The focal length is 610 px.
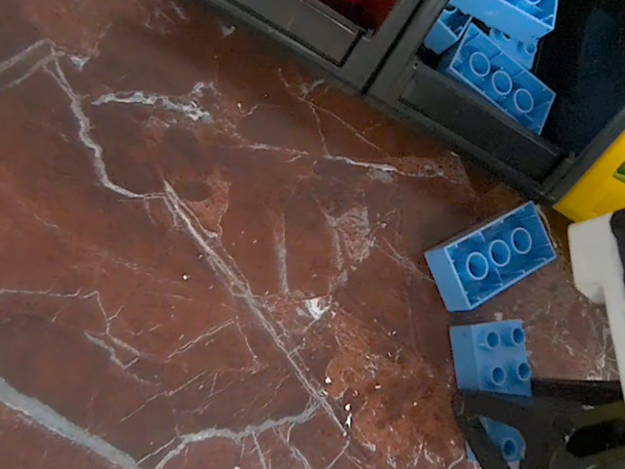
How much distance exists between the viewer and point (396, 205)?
12.86 inches

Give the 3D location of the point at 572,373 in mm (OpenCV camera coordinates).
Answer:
(146, 73, 355)

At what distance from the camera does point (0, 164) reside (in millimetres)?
253

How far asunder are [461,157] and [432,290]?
6.7 centimetres

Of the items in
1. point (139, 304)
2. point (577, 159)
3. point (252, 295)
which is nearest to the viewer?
point (139, 304)

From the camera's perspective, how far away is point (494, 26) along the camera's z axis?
12.85 inches

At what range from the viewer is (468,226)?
13.51 inches

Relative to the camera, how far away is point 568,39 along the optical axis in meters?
0.371

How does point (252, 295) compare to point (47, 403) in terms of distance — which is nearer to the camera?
point (47, 403)

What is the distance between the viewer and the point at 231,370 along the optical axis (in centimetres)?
27.9

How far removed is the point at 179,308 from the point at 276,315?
0.047 metres

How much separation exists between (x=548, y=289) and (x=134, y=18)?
0.870 ft

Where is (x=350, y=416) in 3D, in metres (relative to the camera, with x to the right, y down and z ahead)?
(0.018, 0.081, 0.299)

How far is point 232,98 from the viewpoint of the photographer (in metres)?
0.299

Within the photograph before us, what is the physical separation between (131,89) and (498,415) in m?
0.217

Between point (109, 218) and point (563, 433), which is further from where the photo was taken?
point (109, 218)

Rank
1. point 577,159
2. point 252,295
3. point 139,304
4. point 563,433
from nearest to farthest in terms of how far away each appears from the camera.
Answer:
point 563,433
point 139,304
point 252,295
point 577,159

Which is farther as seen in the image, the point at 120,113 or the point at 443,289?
the point at 443,289

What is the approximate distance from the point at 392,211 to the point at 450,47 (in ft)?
0.303

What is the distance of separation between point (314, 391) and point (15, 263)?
0.475 feet

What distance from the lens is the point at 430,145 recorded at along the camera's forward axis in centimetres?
34.1

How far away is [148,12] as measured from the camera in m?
0.289

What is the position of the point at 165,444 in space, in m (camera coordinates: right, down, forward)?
(-0.064, 0.084, 0.263)
